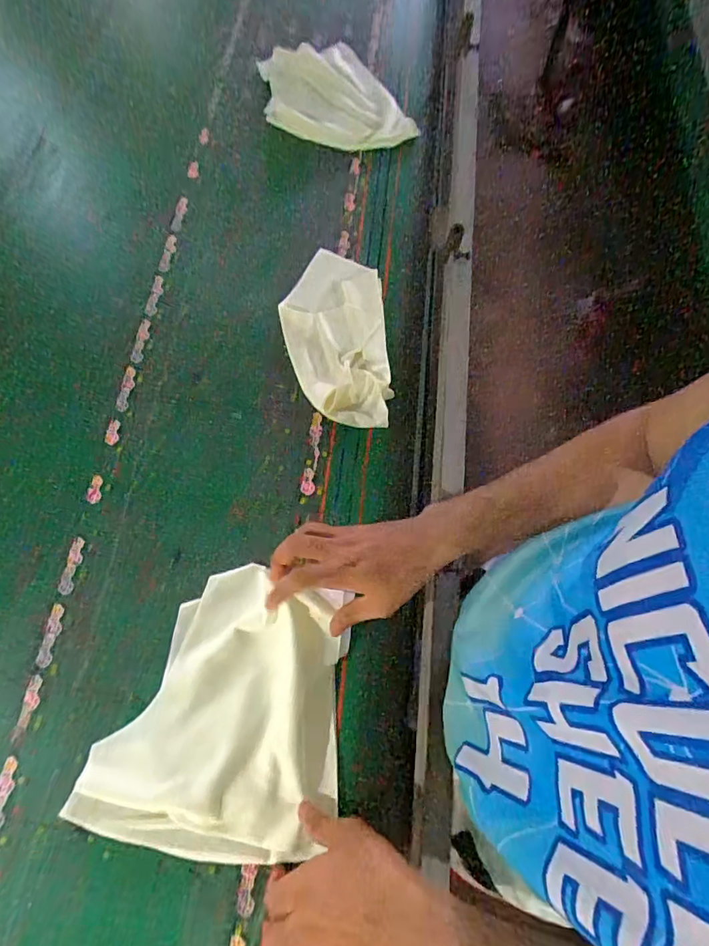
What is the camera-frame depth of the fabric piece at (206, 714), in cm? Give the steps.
Edges: (253, 562), (251, 865)
True size parallel to the image plane ≈ 30.7 cm
Apparent size = √((253 - 251)² + (865 - 562)²) = 303 px
Focal length ≈ 490 px
Distance from the camera = focal length × true size / apparent size = 490 × 30.7 / 303 = 49.6 cm
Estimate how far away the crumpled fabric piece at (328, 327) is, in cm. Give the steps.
Edges: (325, 249), (343, 425)
True size parallel to the image plane ≈ 23.4 cm
Apparent size = √((343 - 325)² + (425 - 249)²) = 177 px
Distance from the camera = focal length × true size / apparent size = 490 × 23.4 / 177 = 64.8 cm
